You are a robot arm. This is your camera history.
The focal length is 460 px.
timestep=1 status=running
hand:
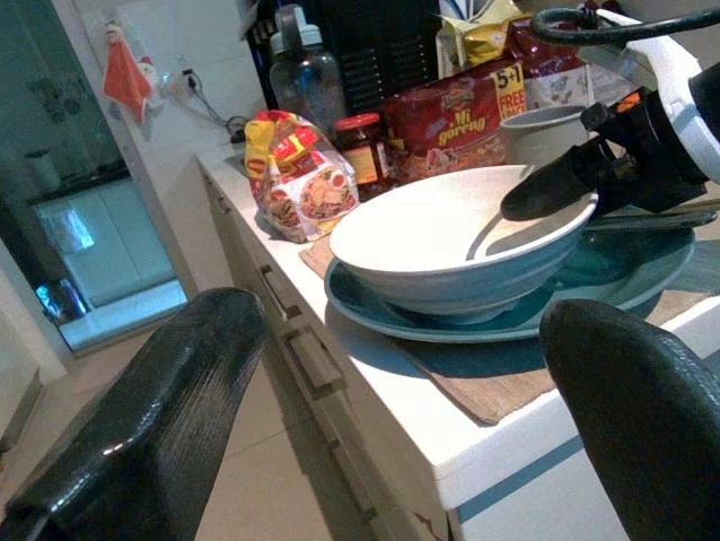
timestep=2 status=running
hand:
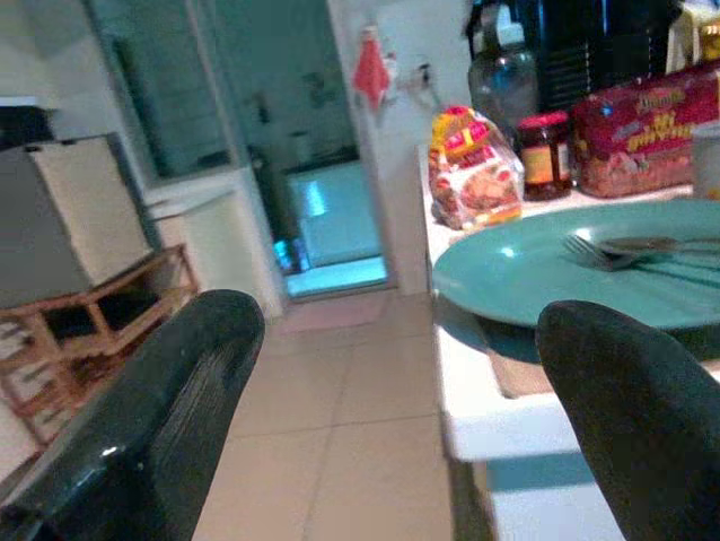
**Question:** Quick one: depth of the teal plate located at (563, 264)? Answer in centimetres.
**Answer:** 34 centimetres

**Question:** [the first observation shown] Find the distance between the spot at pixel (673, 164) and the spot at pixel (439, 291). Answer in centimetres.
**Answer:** 12 centimetres

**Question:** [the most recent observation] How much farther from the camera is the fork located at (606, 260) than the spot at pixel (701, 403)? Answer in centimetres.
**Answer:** 27 centimetres

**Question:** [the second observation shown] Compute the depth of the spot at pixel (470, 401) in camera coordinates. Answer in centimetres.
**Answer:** 24 centimetres

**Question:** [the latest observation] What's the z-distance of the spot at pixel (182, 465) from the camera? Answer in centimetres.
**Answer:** 7 centimetres

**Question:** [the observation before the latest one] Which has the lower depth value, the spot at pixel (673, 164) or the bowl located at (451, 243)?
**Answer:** the spot at pixel (673, 164)

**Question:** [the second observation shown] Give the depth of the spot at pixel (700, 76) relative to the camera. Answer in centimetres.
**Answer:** 47 centimetres

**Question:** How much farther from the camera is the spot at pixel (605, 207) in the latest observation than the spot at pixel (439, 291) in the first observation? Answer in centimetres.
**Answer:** 14 centimetres

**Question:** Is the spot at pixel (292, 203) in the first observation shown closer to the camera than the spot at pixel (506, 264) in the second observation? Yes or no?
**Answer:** no

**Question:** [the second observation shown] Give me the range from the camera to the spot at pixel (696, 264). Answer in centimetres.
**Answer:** 29 centimetres

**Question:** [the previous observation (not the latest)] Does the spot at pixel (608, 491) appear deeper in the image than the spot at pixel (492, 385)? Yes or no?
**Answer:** no

